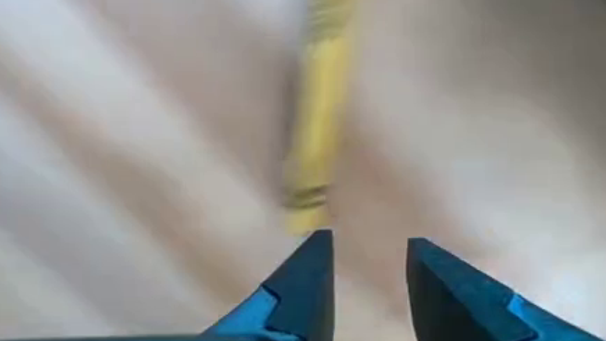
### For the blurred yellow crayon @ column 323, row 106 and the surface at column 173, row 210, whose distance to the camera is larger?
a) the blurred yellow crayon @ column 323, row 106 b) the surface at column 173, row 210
b) the surface at column 173, row 210

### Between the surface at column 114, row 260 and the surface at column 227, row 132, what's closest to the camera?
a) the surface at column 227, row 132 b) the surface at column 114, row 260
a) the surface at column 227, row 132

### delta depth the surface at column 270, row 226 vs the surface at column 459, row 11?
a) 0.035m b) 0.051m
a) 0.035m

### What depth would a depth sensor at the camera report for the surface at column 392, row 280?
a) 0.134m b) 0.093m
a) 0.134m

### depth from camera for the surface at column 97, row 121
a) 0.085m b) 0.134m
b) 0.134m

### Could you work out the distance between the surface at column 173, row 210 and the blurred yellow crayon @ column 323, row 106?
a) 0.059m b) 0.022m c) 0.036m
a) 0.059m

